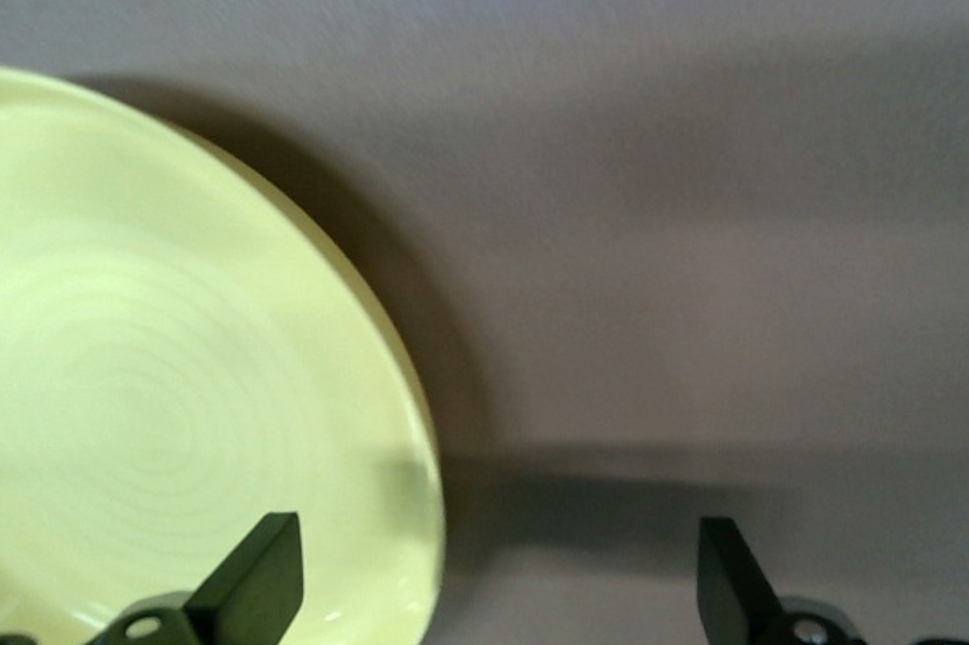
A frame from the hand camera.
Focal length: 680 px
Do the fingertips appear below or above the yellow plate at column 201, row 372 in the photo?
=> below
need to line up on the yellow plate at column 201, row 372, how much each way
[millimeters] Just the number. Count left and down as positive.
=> (+76, -38)
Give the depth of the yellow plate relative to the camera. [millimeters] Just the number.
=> 167
